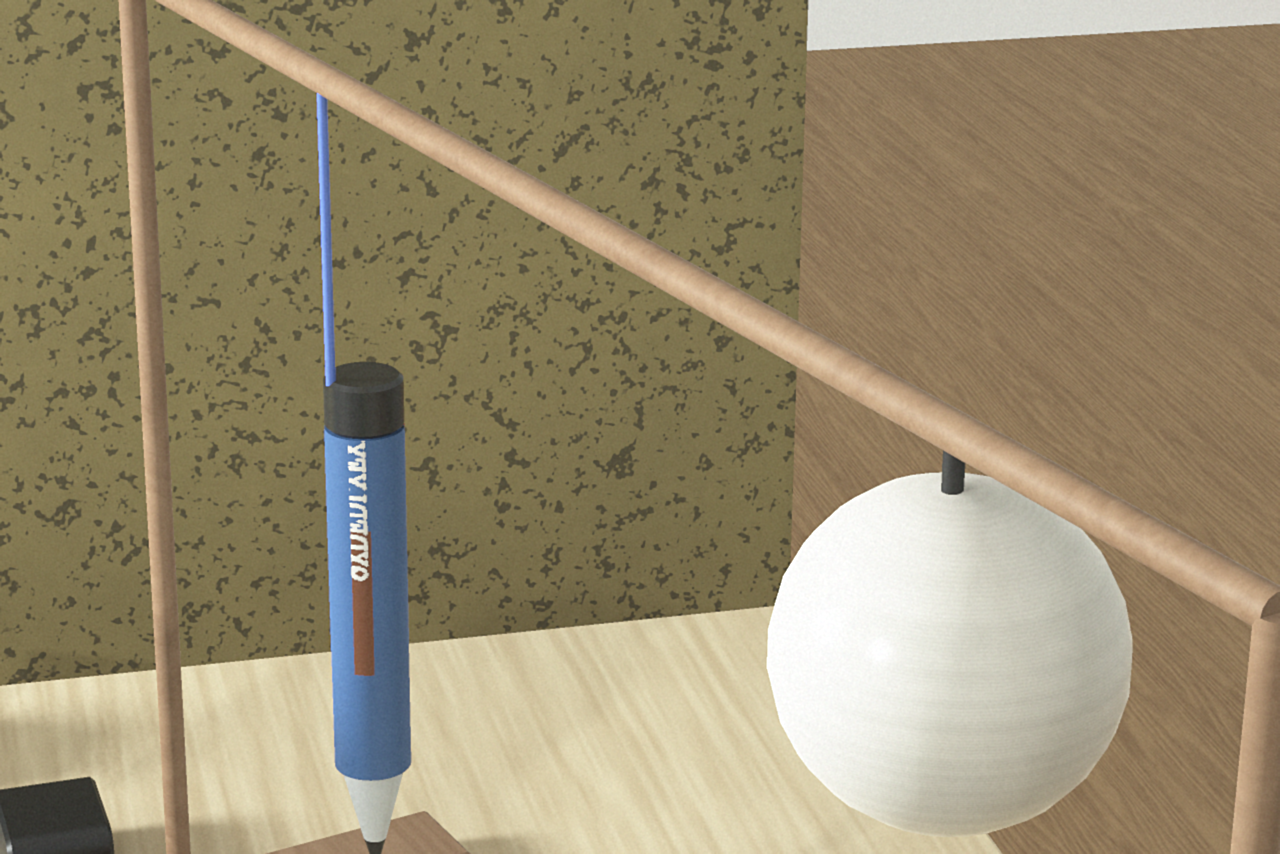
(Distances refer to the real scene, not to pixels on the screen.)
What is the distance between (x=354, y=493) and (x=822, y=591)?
0.736 ft

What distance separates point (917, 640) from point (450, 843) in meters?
0.414

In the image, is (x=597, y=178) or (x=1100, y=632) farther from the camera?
(x=597, y=178)

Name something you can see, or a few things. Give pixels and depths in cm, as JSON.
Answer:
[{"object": "ball", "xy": [949, 655], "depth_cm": 42.7}]

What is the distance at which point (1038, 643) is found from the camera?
429 mm

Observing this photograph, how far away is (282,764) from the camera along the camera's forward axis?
2.917ft

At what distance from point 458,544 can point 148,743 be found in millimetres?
165

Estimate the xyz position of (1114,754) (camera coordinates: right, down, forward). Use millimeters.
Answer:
(455, 314, 2884)

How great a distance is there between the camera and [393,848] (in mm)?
821

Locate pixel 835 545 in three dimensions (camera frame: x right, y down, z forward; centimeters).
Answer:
(2.9, 1.7, 44.2)

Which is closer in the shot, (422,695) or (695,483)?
(422,695)

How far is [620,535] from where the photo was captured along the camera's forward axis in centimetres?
104.6

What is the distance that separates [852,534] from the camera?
442 millimetres

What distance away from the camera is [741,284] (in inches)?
40.24

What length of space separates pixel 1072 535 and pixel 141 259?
33.9 centimetres

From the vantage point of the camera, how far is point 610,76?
0.983 meters

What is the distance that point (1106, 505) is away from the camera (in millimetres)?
409

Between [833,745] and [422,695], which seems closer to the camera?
[833,745]
